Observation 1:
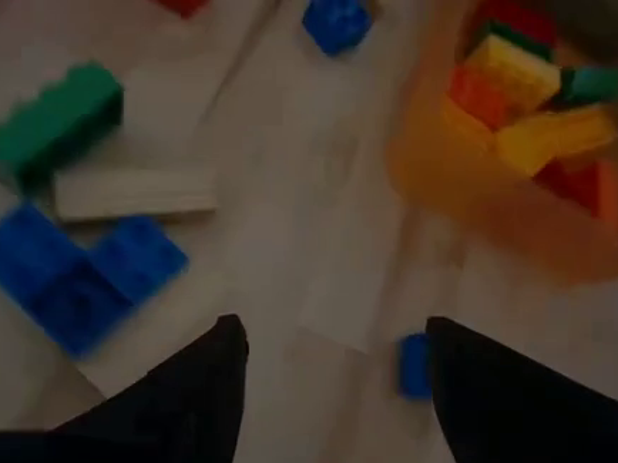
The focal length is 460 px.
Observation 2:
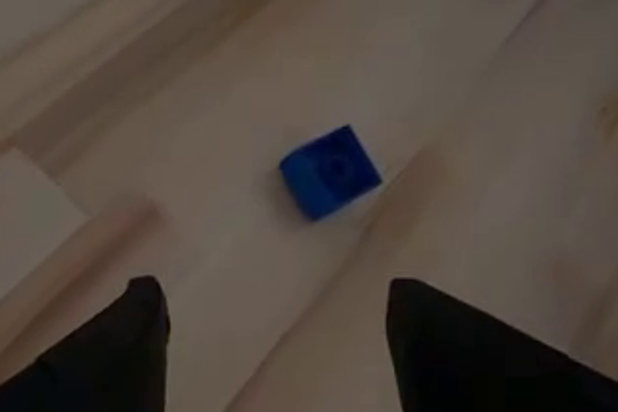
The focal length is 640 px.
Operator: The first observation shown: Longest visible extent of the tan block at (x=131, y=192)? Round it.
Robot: 3 in.
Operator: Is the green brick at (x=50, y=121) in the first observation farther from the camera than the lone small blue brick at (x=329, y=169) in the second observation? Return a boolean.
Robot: False
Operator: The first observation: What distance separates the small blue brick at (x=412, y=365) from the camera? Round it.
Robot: 10 in.
